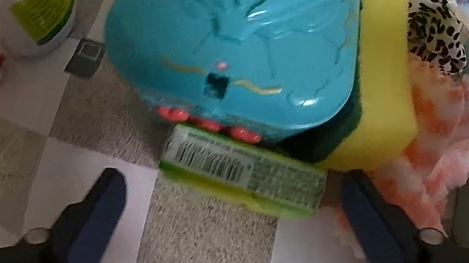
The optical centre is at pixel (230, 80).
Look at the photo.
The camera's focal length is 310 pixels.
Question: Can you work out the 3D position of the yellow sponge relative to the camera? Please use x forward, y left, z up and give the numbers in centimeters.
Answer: (10.9, -5.7, 0.8)

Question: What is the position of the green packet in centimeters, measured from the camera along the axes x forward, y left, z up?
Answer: (11.4, -0.3, -3.1)

